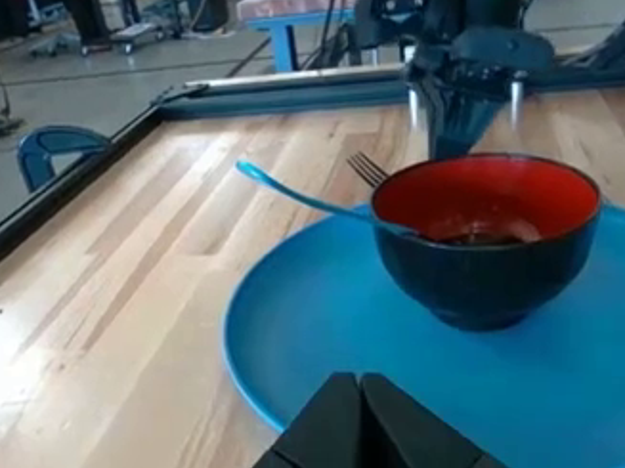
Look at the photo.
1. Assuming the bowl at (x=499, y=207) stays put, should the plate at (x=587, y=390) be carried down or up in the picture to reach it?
up
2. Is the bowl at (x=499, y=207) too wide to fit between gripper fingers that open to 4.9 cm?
yes
